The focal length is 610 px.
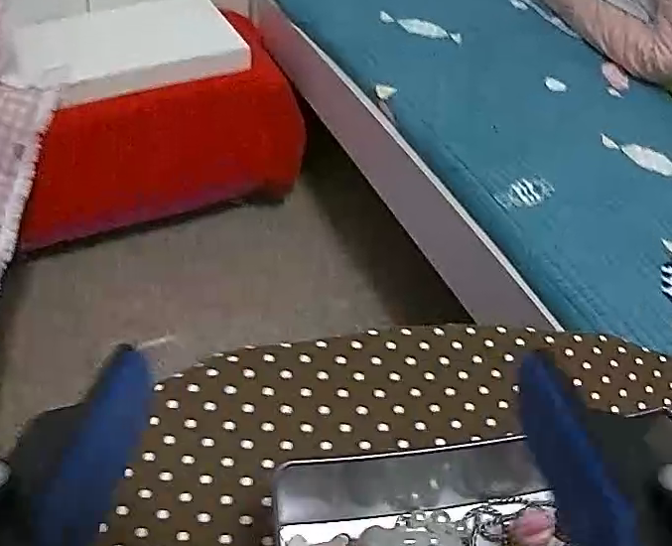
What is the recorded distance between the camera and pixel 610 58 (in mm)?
1116

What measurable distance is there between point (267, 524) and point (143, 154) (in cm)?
97.6

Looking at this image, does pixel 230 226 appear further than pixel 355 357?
Yes

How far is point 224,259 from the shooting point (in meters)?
1.252

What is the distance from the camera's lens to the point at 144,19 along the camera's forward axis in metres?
1.143

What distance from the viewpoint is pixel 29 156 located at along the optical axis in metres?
0.937

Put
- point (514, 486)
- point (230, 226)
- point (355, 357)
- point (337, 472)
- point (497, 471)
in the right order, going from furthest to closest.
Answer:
point (230, 226)
point (355, 357)
point (514, 486)
point (497, 471)
point (337, 472)

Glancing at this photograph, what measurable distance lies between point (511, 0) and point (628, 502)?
1406 mm

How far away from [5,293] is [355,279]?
726 millimetres

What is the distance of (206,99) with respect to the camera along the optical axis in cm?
106.9

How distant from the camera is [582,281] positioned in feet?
2.343

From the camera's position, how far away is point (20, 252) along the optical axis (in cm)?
117.3

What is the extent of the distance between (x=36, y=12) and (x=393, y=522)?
1277 millimetres

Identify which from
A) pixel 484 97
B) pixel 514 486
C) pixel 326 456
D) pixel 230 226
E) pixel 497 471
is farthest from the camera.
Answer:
pixel 230 226

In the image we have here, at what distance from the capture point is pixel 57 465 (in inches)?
3.22

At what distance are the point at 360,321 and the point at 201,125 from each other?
485 millimetres

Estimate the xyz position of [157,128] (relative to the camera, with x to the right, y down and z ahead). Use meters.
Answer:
(-0.329, -0.260, 1.060)

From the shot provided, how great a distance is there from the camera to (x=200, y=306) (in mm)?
1167

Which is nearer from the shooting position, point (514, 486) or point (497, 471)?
point (497, 471)

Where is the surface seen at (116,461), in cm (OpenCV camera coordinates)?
(-3.9, 3.4, 10.0)

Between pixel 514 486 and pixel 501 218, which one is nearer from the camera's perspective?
pixel 514 486

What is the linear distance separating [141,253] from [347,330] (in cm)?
45.7

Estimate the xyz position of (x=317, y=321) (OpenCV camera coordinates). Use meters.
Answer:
(-0.036, 0.093, 1.179)
